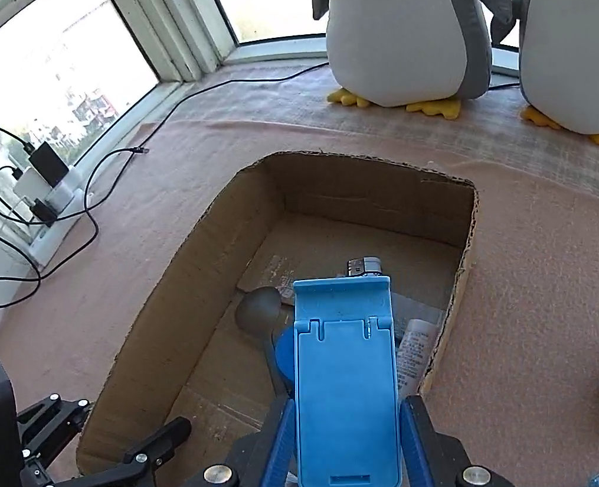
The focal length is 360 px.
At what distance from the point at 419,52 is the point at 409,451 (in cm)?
33.6

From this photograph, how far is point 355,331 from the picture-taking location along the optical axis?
0.395 ft

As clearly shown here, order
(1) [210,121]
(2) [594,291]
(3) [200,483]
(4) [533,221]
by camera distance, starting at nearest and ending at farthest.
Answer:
(3) [200,483]
(2) [594,291]
(4) [533,221]
(1) [210,121]

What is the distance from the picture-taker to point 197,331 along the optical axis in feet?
0.823

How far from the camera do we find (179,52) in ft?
1.902

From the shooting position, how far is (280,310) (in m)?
0.248

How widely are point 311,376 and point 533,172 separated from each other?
0.868ft

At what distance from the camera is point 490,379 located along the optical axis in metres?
0.178

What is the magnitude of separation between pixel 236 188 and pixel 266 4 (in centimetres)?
44.1

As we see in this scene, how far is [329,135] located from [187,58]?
0.407 metres

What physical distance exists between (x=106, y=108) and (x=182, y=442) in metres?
0.588

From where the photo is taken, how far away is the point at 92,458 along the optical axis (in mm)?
178

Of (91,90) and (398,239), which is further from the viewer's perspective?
(91,90)

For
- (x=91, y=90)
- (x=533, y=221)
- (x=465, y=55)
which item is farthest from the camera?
(x=91, y=90)

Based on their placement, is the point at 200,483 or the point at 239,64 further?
the point at 239,64

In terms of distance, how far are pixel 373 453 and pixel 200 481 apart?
0.191 feet

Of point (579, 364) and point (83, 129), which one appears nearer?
point (579, 364)

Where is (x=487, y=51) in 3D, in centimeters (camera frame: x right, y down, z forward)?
(17.5, -20.2, 29.4)

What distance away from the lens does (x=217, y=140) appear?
43.9 cm

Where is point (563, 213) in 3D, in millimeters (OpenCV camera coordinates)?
(198, -32, 226)

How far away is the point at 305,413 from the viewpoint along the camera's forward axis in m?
0.109

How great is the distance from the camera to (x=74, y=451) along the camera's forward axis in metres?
0.244

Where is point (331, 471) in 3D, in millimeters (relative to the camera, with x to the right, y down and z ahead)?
(9, 72, 99)
